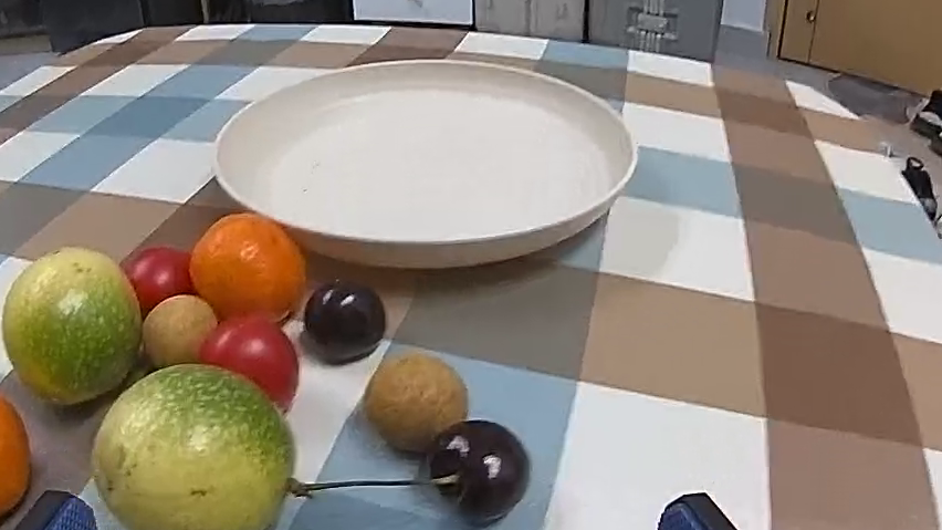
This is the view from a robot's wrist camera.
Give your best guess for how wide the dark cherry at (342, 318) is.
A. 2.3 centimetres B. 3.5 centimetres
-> B.
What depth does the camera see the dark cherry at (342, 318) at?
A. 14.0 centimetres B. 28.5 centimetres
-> B.
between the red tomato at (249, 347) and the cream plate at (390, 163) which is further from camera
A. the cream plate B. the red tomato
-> A.
